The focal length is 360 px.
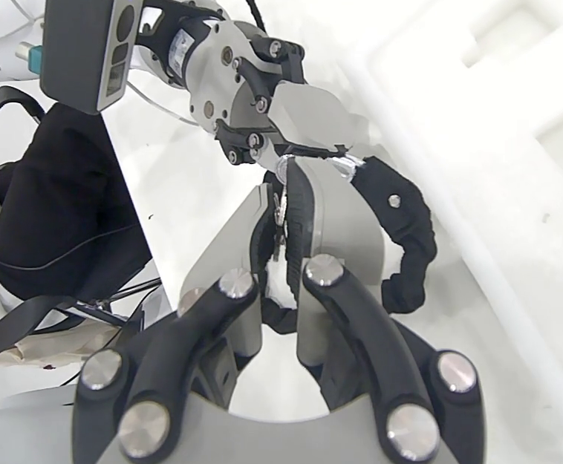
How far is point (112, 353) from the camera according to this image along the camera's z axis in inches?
3.03

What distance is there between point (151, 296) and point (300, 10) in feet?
2.415

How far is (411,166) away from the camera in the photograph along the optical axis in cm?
23.9

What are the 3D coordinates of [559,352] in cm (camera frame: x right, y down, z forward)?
(15.9, 7.0, 19.8)

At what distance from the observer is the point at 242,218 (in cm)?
11.2

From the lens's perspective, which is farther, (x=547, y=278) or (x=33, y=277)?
(x=33, y=277)

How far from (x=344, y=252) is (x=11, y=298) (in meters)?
0.824

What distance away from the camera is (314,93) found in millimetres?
198

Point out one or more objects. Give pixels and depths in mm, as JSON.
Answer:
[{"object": "white foam tray", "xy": [544, 83], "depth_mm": 201}]

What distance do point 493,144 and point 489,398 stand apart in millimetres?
180

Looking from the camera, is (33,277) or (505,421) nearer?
(505,421)

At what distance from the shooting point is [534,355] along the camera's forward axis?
0.205 metres

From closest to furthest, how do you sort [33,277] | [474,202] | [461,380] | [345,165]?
[461,380] < [345,165] < [474,202] < [33,277]

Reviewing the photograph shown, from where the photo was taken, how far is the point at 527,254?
0.676 feet

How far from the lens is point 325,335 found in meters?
0.089

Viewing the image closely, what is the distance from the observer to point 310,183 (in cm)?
11.0

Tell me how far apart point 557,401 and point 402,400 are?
20.3 centimetres

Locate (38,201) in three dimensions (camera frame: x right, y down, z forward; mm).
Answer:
(-399, -49, 577)
